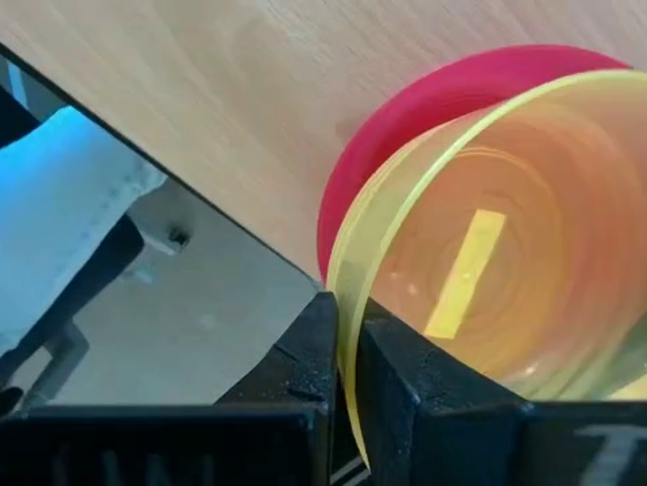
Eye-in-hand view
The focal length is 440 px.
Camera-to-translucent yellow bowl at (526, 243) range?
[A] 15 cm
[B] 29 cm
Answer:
A
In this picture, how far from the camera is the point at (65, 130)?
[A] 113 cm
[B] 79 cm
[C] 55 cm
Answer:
C
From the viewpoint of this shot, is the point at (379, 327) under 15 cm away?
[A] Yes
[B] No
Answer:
A
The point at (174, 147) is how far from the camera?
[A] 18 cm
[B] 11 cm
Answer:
A
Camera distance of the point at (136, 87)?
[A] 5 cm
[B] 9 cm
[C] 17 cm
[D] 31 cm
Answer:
C
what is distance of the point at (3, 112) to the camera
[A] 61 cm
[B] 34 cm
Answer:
A
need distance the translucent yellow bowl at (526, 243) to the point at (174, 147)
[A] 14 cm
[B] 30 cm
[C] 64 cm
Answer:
A
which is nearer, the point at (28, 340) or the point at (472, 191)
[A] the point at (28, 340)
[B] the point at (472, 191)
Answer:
B
